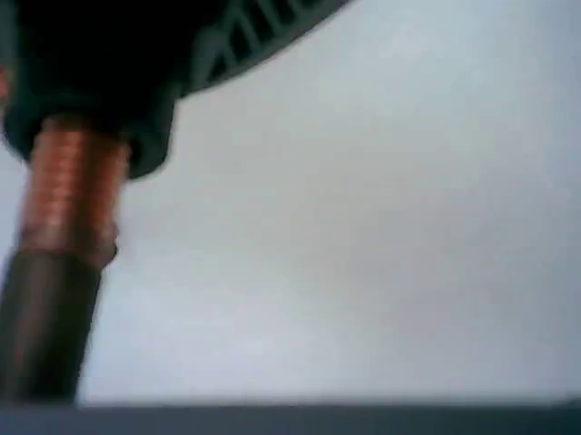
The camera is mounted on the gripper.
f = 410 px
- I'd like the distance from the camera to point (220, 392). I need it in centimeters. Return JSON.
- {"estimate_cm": 21.6}
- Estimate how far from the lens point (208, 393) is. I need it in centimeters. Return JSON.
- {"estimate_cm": 21.6}
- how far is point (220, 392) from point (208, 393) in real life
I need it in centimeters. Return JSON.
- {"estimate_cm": 0.6}
